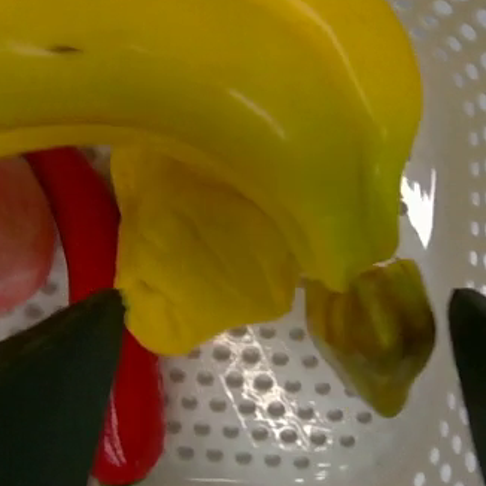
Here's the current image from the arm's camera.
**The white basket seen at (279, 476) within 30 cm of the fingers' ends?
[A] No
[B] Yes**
B

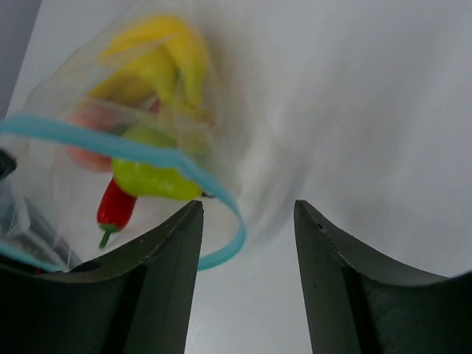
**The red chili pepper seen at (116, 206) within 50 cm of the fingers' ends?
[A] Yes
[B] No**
A

